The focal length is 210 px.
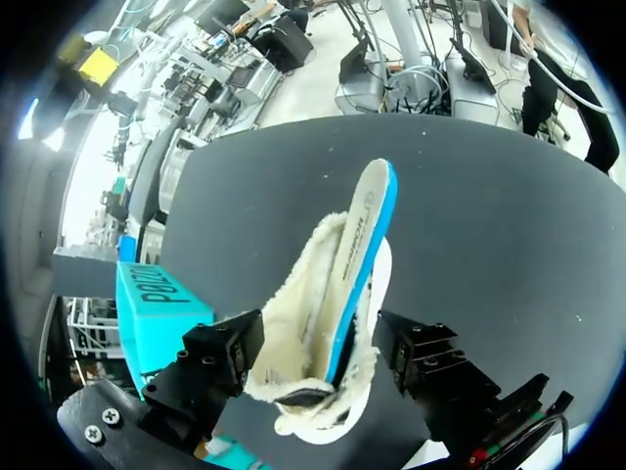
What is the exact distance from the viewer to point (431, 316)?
172 millimetres

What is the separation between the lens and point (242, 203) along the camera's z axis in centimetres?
33.3

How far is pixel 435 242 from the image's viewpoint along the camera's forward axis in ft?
0.598

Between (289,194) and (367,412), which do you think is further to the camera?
(289,194)

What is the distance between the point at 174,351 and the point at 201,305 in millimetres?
107

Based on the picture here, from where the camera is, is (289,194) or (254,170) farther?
(254,170)

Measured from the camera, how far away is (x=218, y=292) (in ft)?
1.082

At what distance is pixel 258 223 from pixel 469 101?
3.021 ft

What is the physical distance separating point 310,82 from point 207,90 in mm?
1149

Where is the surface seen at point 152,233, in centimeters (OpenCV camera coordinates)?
(-105.0, -5.0, 98.1)

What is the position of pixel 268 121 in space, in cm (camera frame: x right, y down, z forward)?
(-44.7, -104.3, 155.1)

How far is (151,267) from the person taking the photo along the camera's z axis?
0.456m

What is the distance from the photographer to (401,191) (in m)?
0.208

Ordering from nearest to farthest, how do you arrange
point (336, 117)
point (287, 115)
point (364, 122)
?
point (364, 122), point (336, 117), point (287, 115)

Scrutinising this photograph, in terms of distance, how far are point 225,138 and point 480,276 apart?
55.3 cm

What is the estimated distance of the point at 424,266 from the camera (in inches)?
7.25

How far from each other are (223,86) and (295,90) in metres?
0.926

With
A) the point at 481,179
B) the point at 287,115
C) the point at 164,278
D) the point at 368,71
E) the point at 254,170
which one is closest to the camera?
the point at 481,179

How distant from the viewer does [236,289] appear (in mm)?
307

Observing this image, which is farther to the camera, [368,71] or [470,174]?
[368,71]

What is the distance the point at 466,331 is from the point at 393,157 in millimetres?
206

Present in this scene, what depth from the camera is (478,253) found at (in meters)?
0.158

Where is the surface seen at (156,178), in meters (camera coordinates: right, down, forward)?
(-0.932, -0.359, 0.872)
